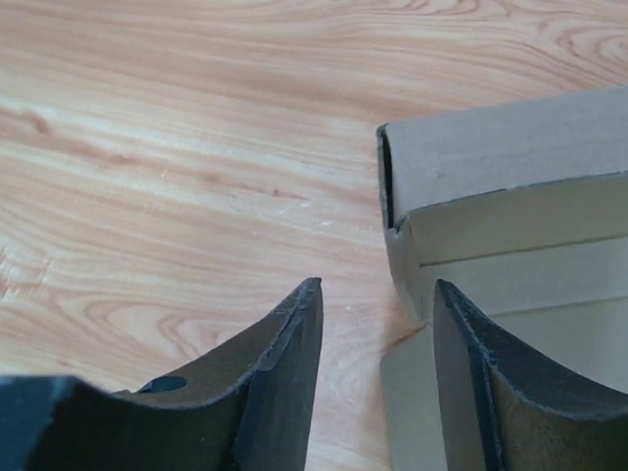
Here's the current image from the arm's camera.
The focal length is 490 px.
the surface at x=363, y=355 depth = 24.8 centimeters
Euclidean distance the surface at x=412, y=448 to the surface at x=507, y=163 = 16.9 centimeters
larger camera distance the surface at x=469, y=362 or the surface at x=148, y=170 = the surface at x=148, y=170
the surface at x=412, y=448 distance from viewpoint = 23.5 centimeters
